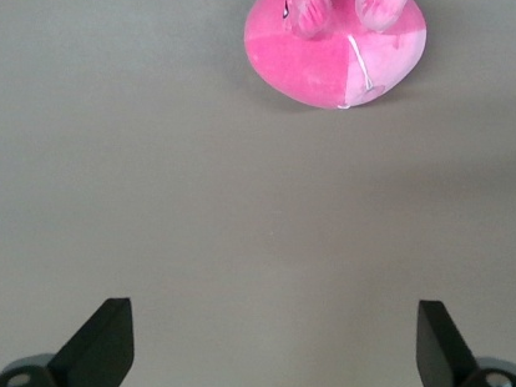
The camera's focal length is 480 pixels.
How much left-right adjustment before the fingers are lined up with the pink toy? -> Right by 0.038 m
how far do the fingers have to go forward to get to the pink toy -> 0.296 m
